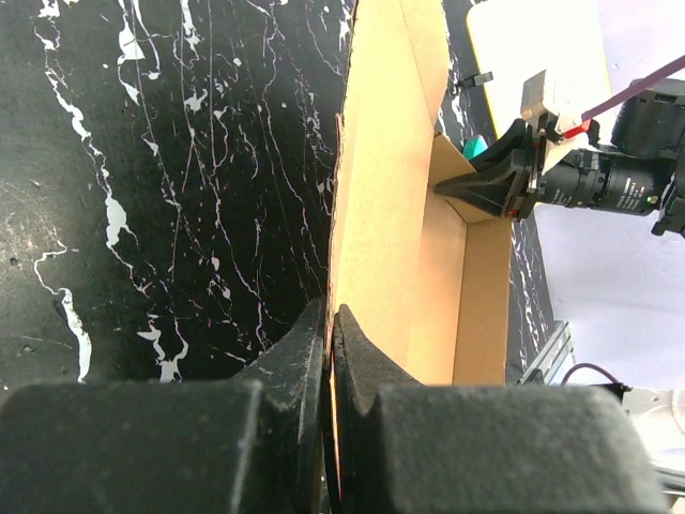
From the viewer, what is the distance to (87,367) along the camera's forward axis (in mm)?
222

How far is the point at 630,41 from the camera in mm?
663

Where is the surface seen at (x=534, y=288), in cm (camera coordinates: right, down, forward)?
(35.0, 5.0, 73.2)

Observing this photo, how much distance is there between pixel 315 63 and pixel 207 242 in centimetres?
20.1

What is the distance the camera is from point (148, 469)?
0.097 ft

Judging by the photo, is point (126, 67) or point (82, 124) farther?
point (126, 67)

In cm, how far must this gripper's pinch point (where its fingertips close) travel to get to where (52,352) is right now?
15.7

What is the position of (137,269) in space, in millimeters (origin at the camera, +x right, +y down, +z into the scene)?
(-116, 6, 246)

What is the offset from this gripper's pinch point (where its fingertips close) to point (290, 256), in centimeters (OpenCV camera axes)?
(-3.3, -2.2, 18.4)

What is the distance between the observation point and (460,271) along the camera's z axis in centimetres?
50.4

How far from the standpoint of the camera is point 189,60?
0.931 ft

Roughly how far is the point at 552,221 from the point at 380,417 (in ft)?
2.775

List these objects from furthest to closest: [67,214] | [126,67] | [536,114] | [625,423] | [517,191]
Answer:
[517,191]
[536,114]
[126,67]
[67,214]
[625,423]

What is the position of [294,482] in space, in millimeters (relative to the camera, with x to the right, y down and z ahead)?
(-6, 33, 62)

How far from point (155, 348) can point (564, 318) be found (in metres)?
0.817

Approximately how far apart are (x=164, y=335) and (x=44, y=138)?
125mm

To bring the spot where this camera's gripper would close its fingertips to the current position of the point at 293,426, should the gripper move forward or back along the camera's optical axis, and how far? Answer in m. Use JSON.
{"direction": "back", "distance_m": 0.103}

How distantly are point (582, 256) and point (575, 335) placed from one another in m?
0.171

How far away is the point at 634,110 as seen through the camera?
35.3 cm

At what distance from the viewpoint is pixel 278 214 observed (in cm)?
32.8

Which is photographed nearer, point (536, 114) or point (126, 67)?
point (126, 67)

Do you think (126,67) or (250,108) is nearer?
(126,67)

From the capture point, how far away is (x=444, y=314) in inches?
17.95

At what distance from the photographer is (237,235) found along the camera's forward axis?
298 mm

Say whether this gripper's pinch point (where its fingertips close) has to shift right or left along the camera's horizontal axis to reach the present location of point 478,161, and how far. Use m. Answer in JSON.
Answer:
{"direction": "right", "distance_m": 0.154}

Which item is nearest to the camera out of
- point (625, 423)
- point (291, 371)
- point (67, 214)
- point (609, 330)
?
point (625, 423)

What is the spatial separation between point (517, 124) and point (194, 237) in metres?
0.312
